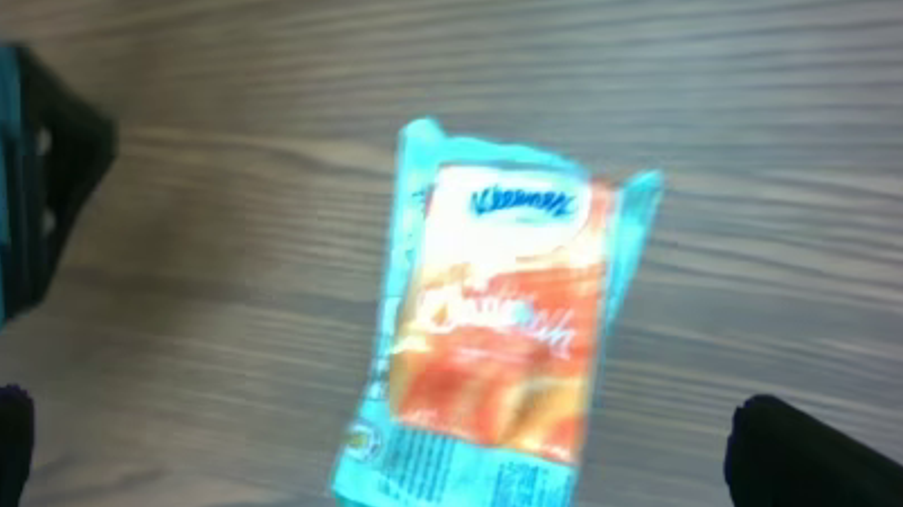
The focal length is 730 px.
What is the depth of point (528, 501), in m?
0.211
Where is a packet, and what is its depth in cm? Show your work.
Location: (516, 235)
Edge pixels: (378, 325), (593, 374)
Size in the image = sqrt((593 - 378)**2 + (374 - 325)**2) = 221 px
Actual size ~ 6.4 cm
Distance from the camera = focal length * actual size / size in the image = 730 * 6.4 / 221 = 21.1 cm
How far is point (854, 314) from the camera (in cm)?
29.3
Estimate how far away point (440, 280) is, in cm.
20.3
